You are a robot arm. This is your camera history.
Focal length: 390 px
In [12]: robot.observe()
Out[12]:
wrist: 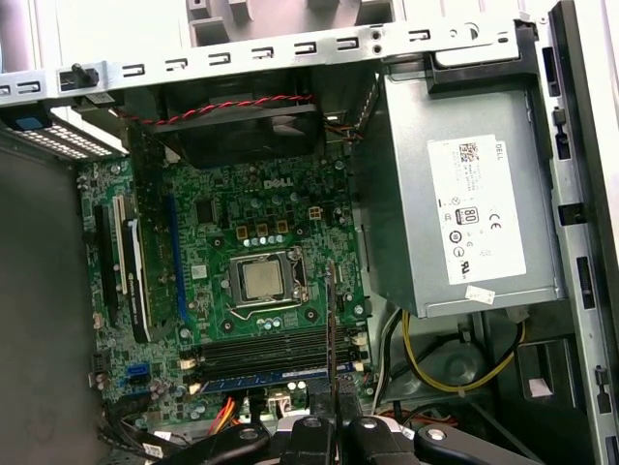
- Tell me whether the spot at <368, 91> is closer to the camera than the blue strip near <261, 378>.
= yes
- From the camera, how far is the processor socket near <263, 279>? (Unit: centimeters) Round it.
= 34
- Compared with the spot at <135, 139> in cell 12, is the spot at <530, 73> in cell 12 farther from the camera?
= no
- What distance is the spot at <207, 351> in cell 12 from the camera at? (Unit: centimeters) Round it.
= 34
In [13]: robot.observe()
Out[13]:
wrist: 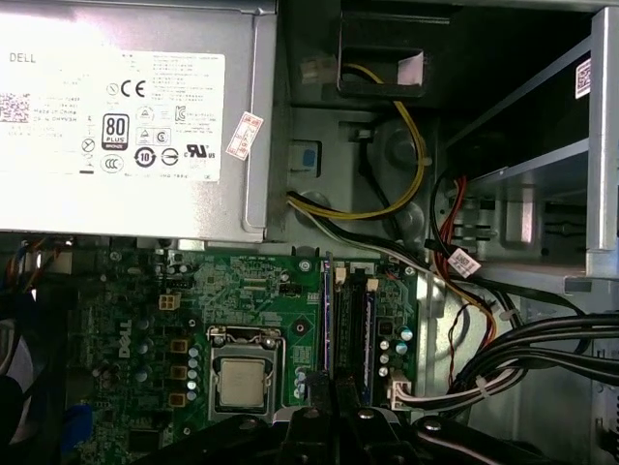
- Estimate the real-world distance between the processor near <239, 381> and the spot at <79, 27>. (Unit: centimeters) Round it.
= 22
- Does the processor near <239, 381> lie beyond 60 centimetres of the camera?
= no
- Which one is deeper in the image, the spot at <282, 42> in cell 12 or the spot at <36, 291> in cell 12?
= spot at <36, 291> in cell 12
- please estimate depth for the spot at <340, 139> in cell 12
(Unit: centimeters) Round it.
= 33
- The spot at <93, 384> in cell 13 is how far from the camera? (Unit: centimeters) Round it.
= 26
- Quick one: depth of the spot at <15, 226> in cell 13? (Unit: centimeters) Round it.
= 13
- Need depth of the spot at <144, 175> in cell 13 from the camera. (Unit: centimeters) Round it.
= 13
